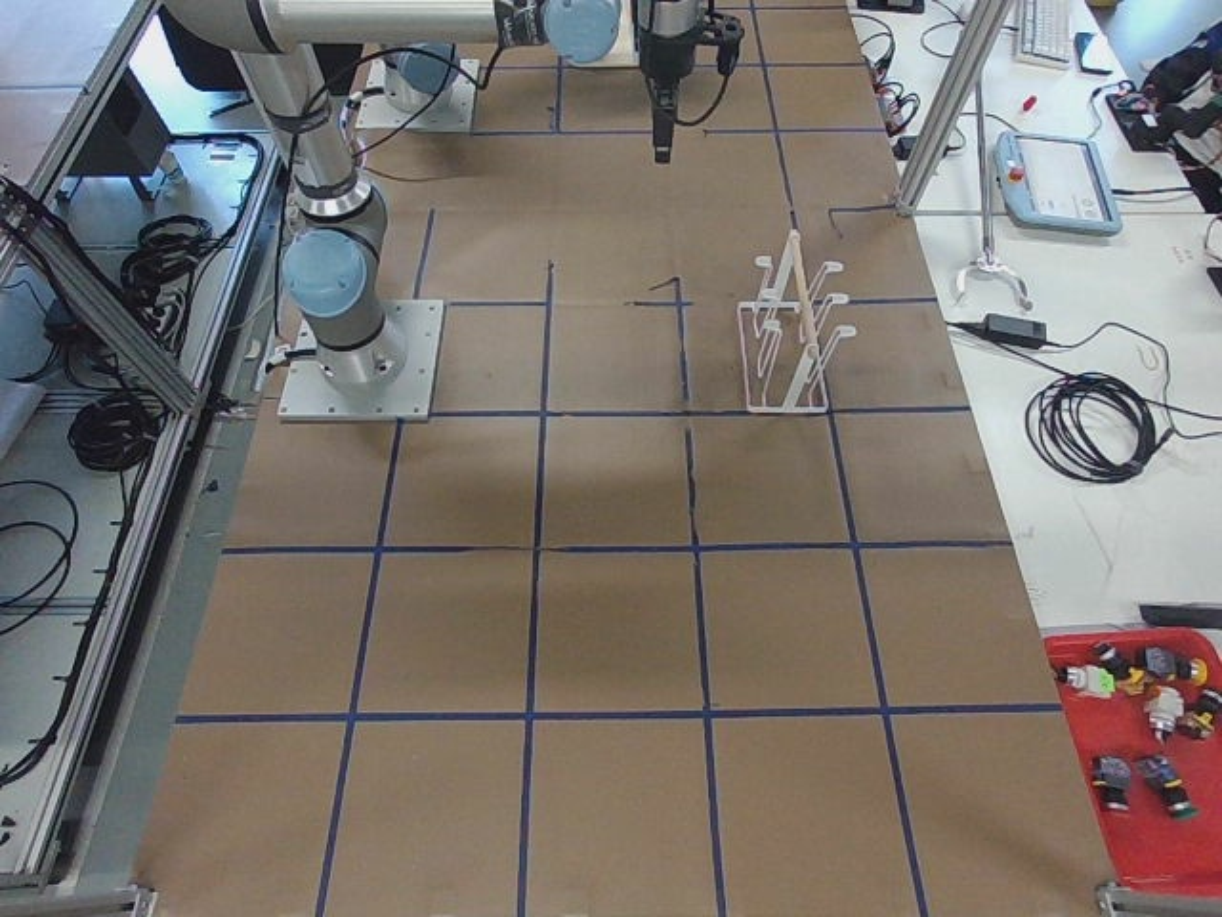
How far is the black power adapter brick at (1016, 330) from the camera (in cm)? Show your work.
True size ≈ 11.5 cm
Edges: (985, 325), (1047, 334)
Apparent size = sqrt((1047 - 985)^2 + (334 - 325)^2) = 63 px
Focal length ≈ 700 px
Distance from the camera = focal length * true size / apparent size = 700 * 11.5 / 63 = 127.8 cm
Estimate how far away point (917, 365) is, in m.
1.221
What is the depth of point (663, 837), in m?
0.872
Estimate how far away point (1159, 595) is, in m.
1.089
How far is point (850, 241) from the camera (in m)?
1.368
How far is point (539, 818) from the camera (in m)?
0.887
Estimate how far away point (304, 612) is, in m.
1.018
